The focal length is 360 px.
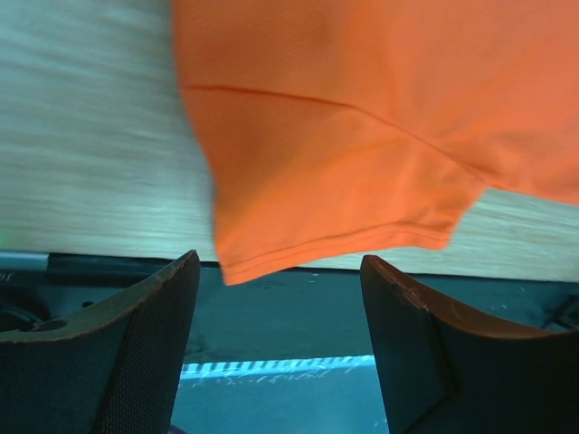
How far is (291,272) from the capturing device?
23.7 centimetres

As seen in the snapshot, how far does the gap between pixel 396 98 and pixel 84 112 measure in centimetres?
13.9

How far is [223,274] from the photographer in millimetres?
217

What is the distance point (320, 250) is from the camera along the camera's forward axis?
229mm

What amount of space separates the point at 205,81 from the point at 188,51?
0.013 meters

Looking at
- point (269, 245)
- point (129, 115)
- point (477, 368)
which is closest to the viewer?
point (477, 368)

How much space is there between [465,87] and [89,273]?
0.222 metres

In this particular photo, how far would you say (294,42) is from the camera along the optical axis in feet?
0.472

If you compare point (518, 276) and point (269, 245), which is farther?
point (518, 276)

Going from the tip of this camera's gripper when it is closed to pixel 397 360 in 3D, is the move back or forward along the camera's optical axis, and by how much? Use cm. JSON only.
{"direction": "back", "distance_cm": 4.6}

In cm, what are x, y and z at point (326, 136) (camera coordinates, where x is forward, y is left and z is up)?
(17.6, -1.8, 4.1)

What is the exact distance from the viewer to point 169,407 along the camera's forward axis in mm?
110

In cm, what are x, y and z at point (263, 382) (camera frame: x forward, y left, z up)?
(32.3, 2.4, -15.0)

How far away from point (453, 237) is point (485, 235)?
1.19 inches

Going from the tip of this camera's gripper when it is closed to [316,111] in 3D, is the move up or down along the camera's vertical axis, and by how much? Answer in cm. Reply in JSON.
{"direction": "up", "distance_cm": 6.8}

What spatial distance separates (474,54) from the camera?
0.170m

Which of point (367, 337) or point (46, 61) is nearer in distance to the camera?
point (46, 61)

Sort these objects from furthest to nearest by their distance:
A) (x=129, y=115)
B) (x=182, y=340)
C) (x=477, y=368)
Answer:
(x=129, y=115) > (x=182, y=340) > (x=477, y=368)

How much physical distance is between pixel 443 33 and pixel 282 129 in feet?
0.277

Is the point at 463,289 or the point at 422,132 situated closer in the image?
the point at 422,132

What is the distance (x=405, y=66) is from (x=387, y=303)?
0.371 ft

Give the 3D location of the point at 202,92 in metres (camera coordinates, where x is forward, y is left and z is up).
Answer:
(0.145, 0.036, 0.052)

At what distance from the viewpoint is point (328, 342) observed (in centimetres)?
30.5

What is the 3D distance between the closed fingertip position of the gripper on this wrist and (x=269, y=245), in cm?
6.3

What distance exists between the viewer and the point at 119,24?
0.125 m

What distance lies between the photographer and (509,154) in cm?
22.0

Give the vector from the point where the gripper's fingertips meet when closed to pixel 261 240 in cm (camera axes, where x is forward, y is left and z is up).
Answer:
(5.8, 1.3, 0.6)
